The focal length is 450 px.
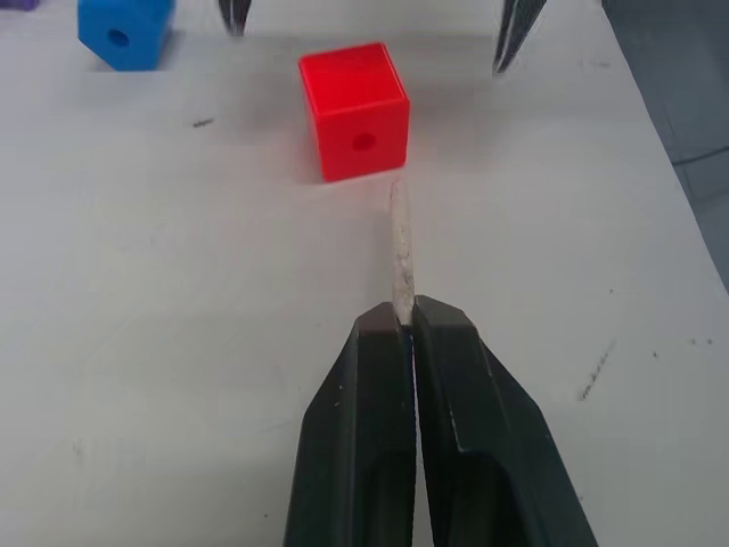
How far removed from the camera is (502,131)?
0.159 m

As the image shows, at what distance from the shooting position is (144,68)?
0.184m

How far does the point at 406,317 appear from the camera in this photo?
0.324 ft

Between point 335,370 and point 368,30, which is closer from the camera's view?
point 335,370

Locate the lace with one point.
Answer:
(399, 244)

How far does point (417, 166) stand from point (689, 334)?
93 millimetres

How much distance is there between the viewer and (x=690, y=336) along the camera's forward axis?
0.118 metres

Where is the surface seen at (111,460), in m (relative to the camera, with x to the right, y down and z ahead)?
(-0.061, 0.045, 0.106)

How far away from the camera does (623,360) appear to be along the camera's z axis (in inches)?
4.53

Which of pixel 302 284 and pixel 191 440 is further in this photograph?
pixel 302 284

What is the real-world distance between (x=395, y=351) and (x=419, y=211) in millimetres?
76

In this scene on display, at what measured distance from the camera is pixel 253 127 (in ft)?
0.541

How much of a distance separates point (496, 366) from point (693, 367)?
77 mm

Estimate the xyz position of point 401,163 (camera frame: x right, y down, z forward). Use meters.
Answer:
(0.013, -0.036, 0.149)

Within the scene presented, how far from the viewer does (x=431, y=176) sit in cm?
14.9

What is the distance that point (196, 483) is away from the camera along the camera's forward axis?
10.3 centimetres
